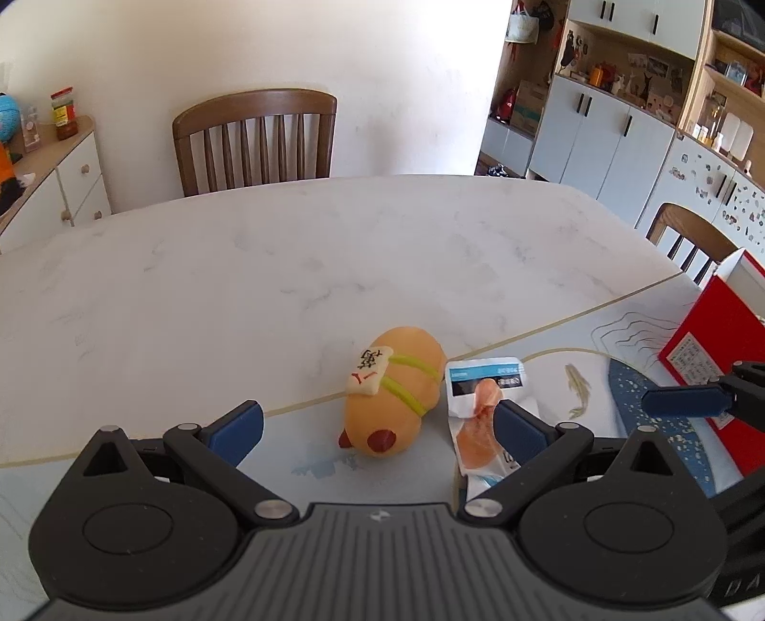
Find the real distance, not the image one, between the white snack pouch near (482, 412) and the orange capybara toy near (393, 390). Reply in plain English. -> Straight-line distance, the white snack pouch near (482, 412) to the orange capybara toy near (393, 390): 6.6 centimetres.
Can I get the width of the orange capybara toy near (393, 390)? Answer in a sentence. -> The orange capybara toy near (393, 390) is roughly 5.1 centimetres across.
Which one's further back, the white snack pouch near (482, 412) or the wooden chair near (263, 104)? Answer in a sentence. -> Given the white snack pouch near (482, 412) and the wooden chair near (263, 104), the farther one from the lens is the wooden chair.
